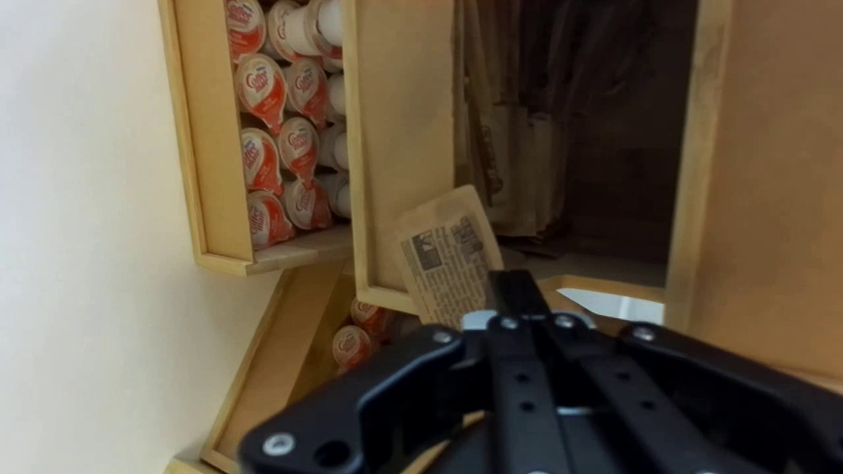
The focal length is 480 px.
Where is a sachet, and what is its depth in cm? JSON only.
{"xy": [447, 256], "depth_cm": 18.4}
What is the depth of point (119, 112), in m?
0.250
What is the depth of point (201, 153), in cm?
27.6
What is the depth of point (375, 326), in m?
0.415
